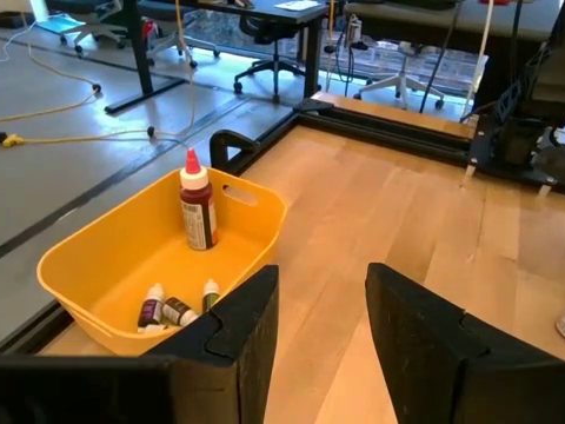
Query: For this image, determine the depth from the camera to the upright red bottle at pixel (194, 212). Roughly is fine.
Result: about 0.41 meters
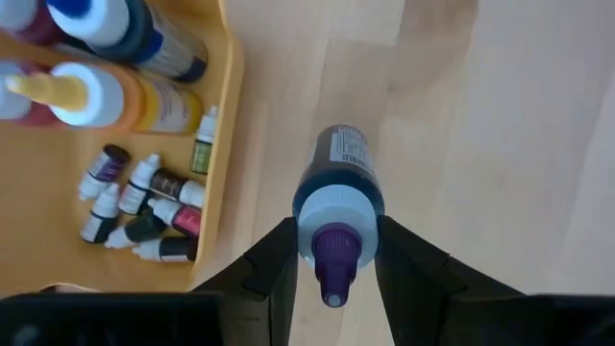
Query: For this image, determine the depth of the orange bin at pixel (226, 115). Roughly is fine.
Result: about 0.19 meters
